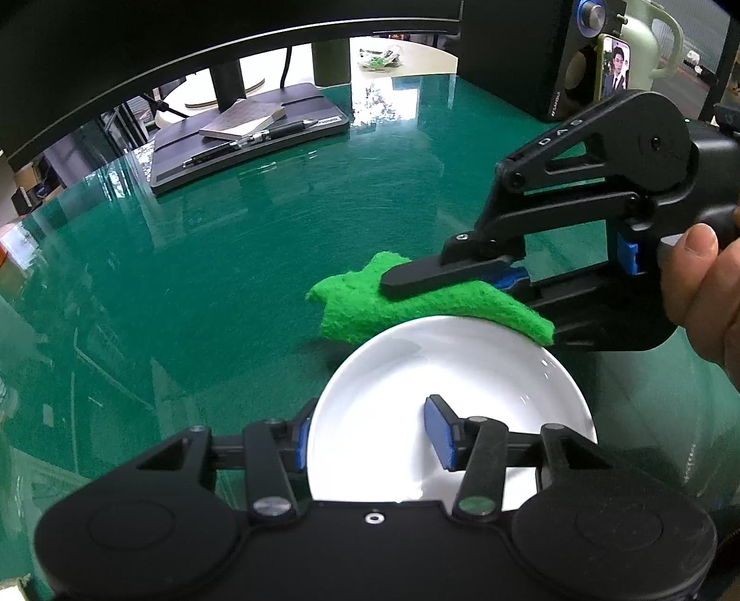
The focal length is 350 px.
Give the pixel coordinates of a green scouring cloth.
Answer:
[365,306]

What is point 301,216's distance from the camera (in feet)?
0.891

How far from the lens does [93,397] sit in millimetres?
178

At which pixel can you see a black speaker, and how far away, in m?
[558,58], 0.319 m

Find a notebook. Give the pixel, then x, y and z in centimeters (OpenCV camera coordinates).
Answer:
(243, 119), at (-14.6, -21.1, 34.7)

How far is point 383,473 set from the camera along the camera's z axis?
4.93 inches

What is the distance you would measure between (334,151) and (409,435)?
29.0 cm

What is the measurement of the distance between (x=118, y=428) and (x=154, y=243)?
6.45 inches

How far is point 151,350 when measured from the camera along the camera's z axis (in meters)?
0.201

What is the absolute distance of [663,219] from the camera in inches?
4.00

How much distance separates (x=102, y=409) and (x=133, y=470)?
17.1cm

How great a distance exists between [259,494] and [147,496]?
25mm

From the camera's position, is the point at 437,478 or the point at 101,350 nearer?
the point at 437,478

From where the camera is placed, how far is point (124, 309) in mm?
221

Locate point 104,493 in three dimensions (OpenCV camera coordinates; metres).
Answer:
(-0.057, 0.039, 0.049)

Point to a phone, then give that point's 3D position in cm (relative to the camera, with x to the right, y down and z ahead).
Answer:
(614, 67), at (34.1, -34.0, 32.0)

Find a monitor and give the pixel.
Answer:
(182, 39)

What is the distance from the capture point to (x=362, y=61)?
65.4 cm

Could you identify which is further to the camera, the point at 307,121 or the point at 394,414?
the point at 307,121

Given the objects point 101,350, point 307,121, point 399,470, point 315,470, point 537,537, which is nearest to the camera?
point 537,537

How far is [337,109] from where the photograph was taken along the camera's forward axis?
1.212 ft

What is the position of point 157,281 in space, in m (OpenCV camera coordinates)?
(-0.166, -0.017, 0.236)

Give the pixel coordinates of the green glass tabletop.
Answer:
(229,259)
